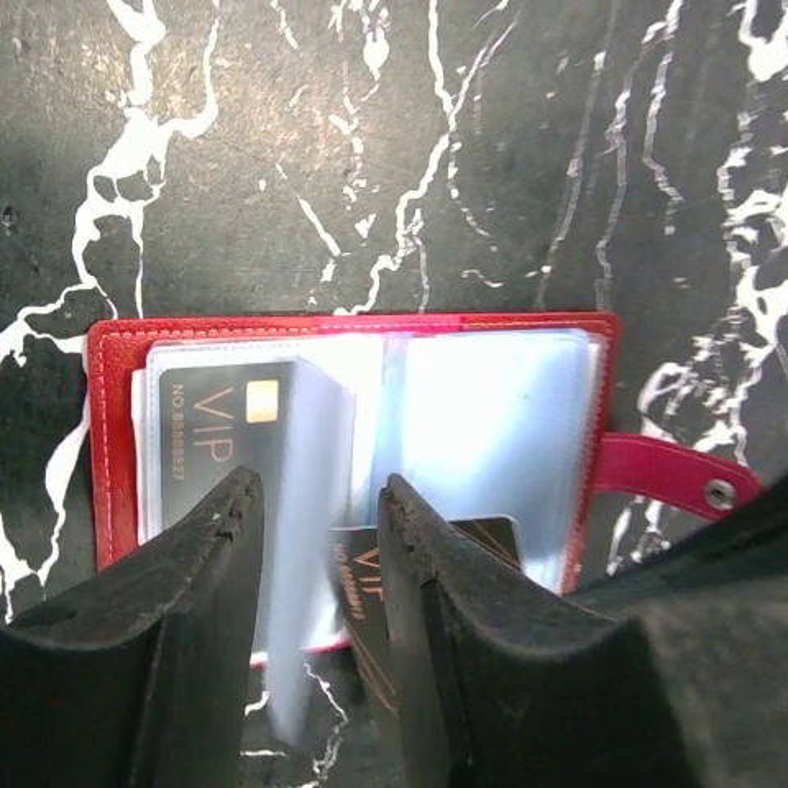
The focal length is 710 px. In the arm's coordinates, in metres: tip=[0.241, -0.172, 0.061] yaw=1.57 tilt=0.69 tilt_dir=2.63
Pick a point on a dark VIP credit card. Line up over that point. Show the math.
Dark VIP credit card: pixel (222, 403)
Going straight down, the gripper lands at: (260, 425)
Gap right in the image ~ -0.009 m
Gap up in the image ~ 0.007 m
Image right, in the arm's axes = (cos(yaw), sin(yaw)) = (cos(1.57), sin(1.57)) = (0.001, 1.000)
Image up, in the arm's axes = (-sin(yaw), cos(yaw)) = (-1.000, 0.001)
Move = gap right * image right + gap up * image up = -0.009 * (0.001, 1.000) + 0.007 * (-1.000, 0.001) = (-0.007, -0.009) m
Target = tip + move = (0.241, -0.172) + (-0.007, -0.009) = (0.234, -0.181) m
Distance to move = sqrt((-0.007)**2 + (-0.009)**2) = 0.011 m
Lined up before the move (within 0.02 m)? 0.011 < 0.02, so yes
